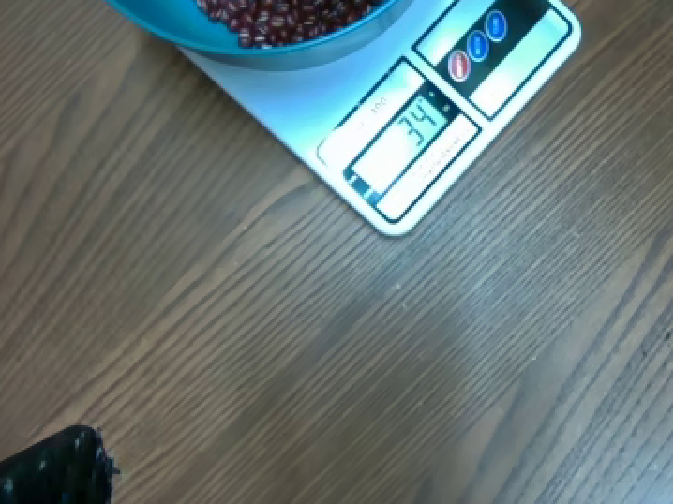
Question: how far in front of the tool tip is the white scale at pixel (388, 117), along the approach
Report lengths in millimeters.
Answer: 238

